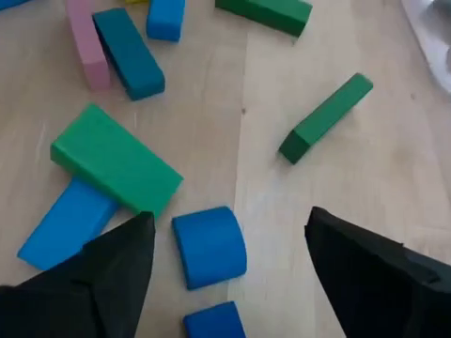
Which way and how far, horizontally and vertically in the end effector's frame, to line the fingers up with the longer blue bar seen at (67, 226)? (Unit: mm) left by 75 mm and down by 20 mm
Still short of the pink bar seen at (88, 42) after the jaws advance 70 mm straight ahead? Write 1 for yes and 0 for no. 1
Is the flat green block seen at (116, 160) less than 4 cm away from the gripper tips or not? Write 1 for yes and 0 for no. 0
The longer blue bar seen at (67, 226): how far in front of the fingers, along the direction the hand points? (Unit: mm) about 31 mm
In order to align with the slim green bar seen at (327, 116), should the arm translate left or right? right
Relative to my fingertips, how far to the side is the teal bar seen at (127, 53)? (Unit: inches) left by 2.3 in
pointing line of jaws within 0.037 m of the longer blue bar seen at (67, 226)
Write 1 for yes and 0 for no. 0
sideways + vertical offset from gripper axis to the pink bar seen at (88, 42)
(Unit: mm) left by 80 mm and up by 65 mm
